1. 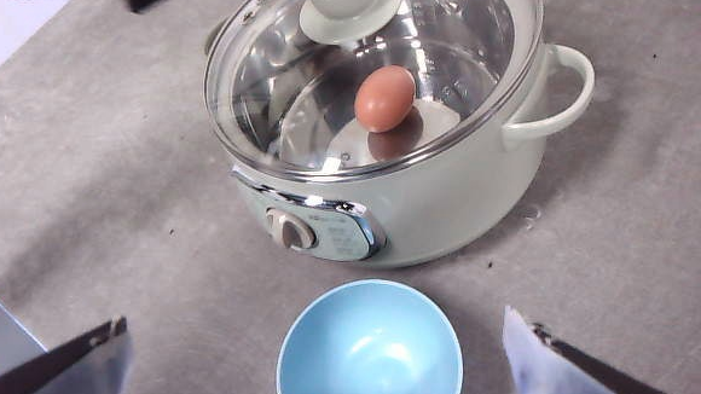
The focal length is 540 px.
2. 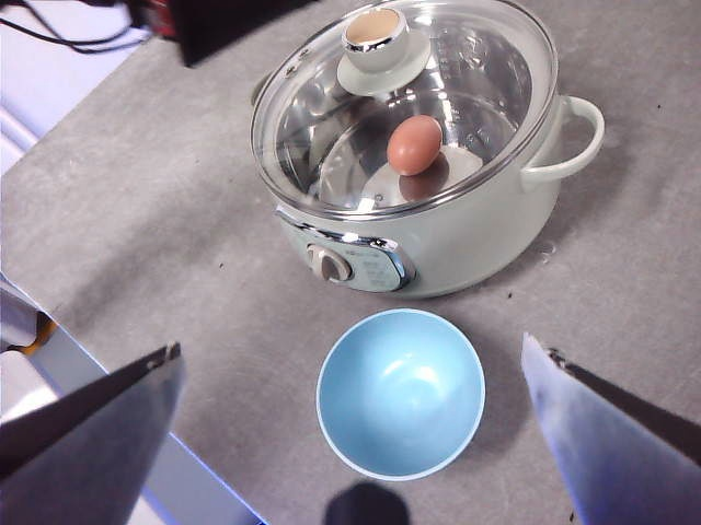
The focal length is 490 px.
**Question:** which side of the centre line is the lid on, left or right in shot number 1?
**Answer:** right

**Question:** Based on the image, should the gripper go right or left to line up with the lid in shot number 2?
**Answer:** right

